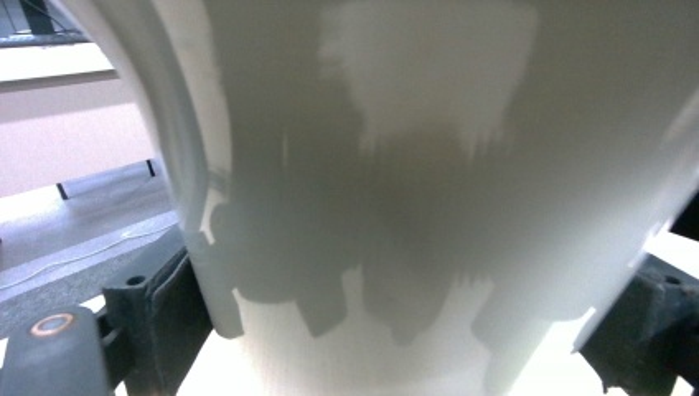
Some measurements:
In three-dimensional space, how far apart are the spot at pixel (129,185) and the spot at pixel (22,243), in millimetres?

I get 551 millimetres.

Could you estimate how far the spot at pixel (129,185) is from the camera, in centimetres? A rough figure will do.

198 centimetres from the camera.

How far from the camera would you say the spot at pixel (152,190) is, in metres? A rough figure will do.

Roughly 1.93 metres from the viewpoint.

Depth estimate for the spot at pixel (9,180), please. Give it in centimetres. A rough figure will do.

Maybe 120 centimetres.

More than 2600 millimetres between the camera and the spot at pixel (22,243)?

No.

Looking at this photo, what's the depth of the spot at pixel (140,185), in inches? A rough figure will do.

The depth is 78 inches.

